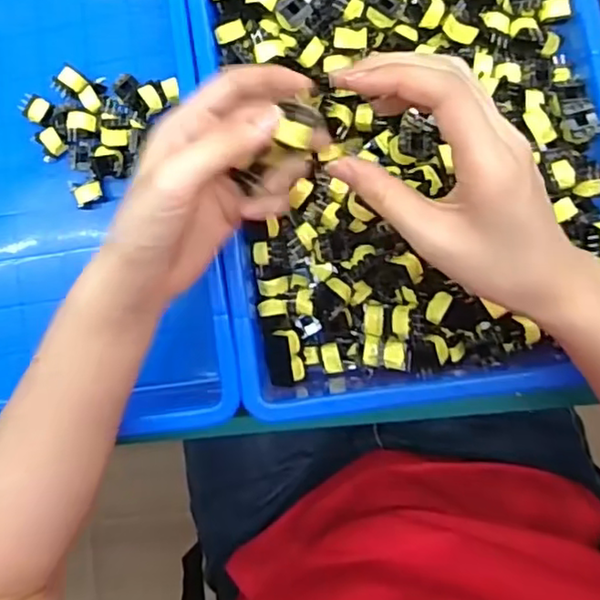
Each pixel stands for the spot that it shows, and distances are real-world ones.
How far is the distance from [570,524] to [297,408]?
0.835ft

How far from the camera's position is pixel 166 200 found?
27.1 centimetres

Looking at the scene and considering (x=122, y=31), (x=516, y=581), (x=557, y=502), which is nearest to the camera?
(x=516, y=581)

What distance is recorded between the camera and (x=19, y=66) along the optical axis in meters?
0.44

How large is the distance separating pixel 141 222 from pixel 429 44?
225 mm

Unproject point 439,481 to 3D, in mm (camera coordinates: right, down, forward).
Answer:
(102, 130, 515)

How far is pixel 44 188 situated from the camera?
0.44m

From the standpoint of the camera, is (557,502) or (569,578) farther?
(557,502)

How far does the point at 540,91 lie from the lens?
0.37 metres

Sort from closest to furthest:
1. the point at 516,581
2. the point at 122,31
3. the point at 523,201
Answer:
the point at 523,201 → the point at 516,581 → the point at 122,31

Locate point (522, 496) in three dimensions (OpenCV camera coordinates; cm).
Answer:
(16.4, 14.0, 51.9)

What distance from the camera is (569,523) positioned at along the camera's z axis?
0.52 meters

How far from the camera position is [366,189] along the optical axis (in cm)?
28.8

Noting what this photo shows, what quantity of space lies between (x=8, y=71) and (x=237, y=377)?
28.2cm

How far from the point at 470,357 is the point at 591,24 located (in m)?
0.21

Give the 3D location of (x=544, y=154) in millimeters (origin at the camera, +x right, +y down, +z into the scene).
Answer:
(144, -88, 375)

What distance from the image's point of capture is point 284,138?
0.28m

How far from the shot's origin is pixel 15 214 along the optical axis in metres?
0.44

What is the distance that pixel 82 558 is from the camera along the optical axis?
47.89 inches

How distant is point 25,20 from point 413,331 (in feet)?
1.17

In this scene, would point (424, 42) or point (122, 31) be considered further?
point (122, 31)

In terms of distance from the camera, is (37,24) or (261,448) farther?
(261,448)

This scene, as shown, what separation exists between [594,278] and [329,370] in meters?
0.18
